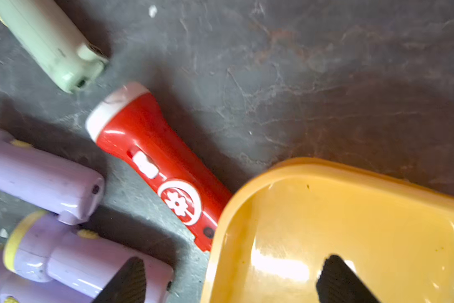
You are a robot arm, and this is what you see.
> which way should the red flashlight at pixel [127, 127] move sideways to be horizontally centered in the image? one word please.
right
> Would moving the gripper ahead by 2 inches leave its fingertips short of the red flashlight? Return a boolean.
True
